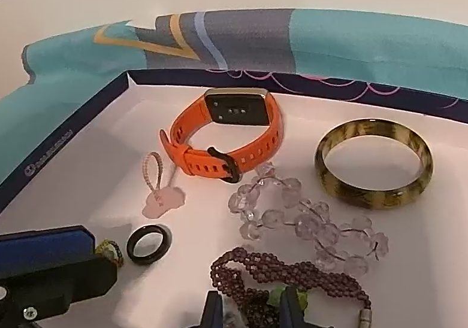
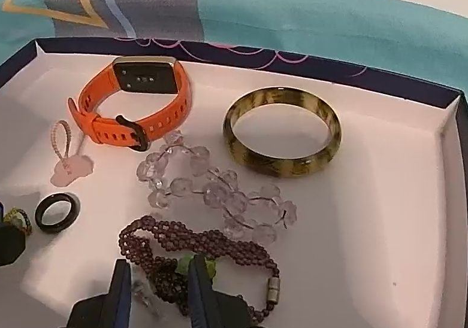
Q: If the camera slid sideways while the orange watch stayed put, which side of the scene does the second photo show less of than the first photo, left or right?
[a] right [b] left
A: b
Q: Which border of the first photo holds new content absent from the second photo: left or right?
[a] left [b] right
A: a
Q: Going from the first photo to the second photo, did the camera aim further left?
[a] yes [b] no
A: b
